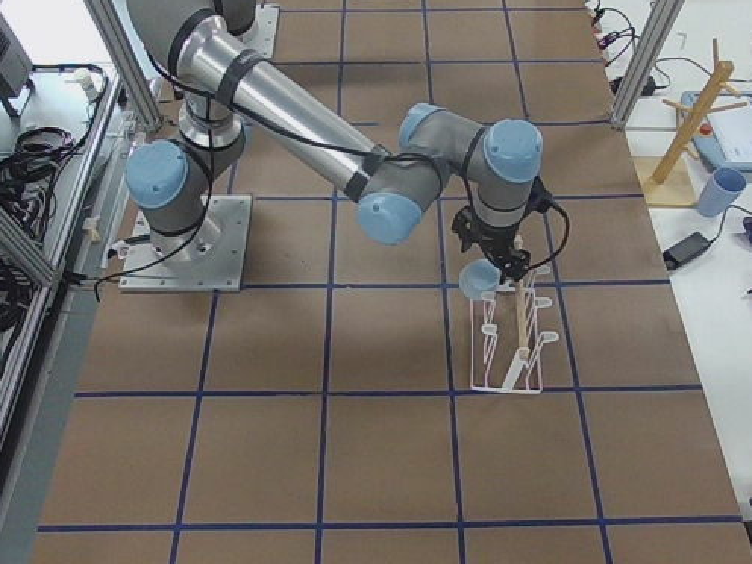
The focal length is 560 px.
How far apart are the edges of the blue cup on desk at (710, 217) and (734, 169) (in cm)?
11.7
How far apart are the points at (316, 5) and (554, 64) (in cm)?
72.3
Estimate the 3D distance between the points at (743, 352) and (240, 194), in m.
1.153
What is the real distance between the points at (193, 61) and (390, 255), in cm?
61.7
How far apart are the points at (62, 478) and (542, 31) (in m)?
1.626
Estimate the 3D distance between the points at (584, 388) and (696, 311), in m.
0.380
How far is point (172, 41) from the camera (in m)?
0.671
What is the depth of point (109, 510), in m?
0.956
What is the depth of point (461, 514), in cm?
95.2
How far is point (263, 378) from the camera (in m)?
1.082
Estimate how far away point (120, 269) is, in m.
1.196
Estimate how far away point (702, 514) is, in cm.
94.9
